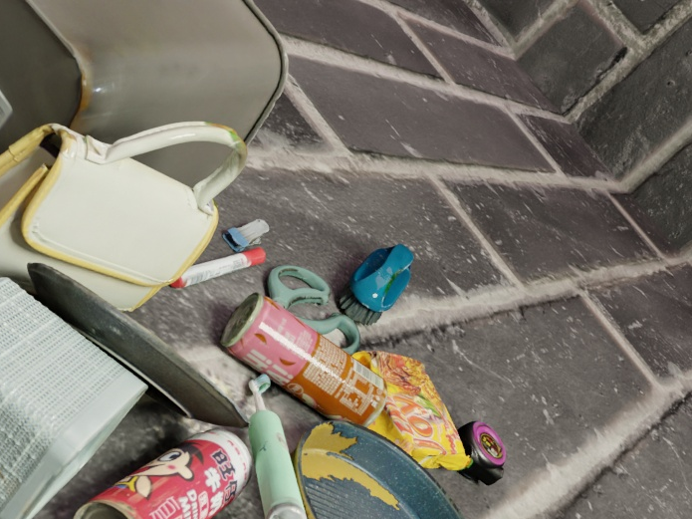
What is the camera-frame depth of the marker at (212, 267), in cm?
83.9
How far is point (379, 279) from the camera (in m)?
0.966
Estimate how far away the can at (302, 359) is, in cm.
79.3
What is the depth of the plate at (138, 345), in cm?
60.4
